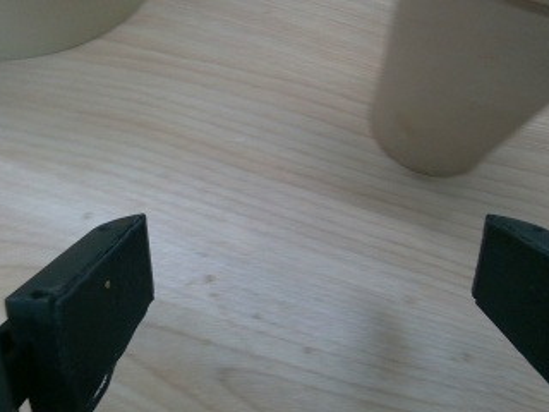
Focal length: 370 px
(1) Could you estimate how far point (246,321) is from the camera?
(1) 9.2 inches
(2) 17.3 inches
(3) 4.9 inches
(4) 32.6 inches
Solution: (3) 4.9 inches
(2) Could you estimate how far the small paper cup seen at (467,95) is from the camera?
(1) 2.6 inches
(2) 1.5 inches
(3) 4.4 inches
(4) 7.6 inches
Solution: (3) 4.4 inches
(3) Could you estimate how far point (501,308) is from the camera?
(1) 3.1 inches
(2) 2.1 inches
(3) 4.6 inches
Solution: (1) 3.1 inches
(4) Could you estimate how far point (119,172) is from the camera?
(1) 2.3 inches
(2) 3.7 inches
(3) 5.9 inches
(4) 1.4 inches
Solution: (3) 5.9 inches
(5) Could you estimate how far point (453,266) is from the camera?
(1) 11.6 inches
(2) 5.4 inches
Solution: (2) 5.4 inches
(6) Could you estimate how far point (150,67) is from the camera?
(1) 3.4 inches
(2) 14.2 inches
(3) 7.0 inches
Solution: (3) 7.0 inches
